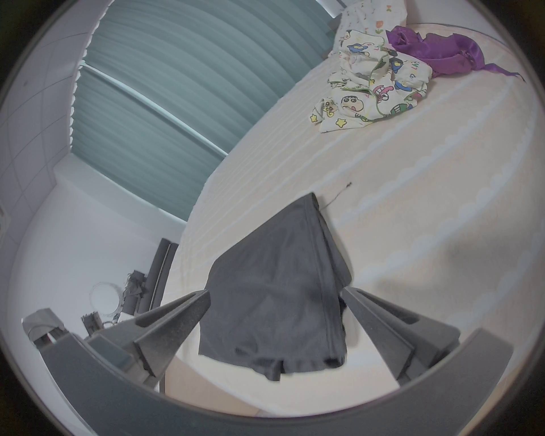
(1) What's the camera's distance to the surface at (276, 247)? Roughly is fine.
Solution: around 0.21m
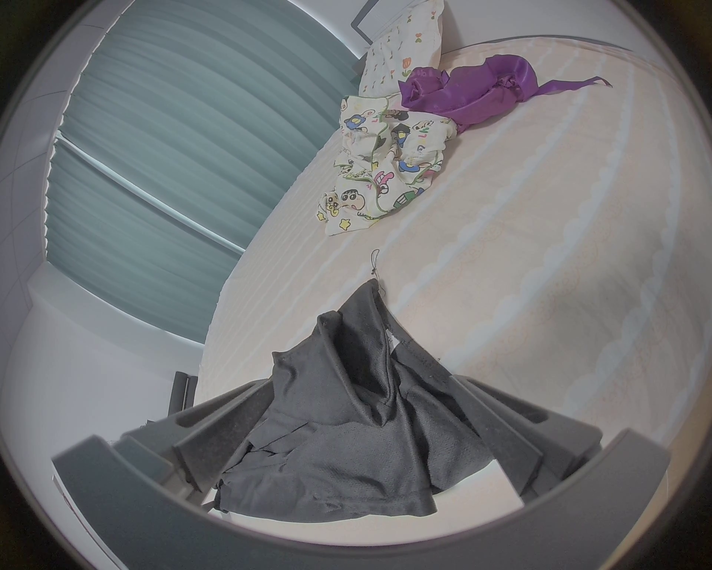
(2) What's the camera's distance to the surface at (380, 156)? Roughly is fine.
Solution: around 0.25m
